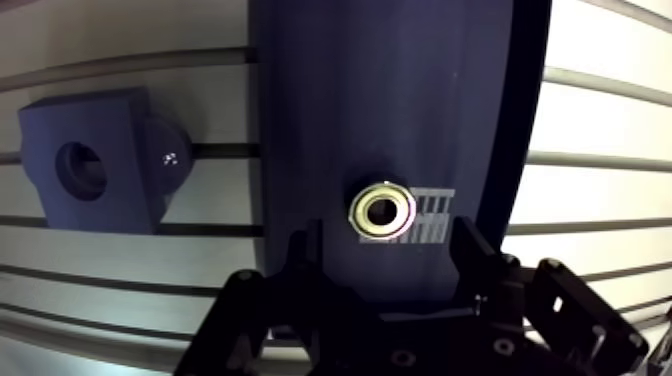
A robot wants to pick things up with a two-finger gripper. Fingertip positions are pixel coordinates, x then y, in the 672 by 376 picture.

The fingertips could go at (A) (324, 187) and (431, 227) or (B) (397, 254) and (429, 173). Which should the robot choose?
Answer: A

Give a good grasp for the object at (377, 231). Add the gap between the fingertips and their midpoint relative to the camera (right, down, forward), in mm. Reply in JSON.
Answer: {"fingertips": [[330, 220], [432, 191]], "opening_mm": 57, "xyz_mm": [32, 8, 202]}

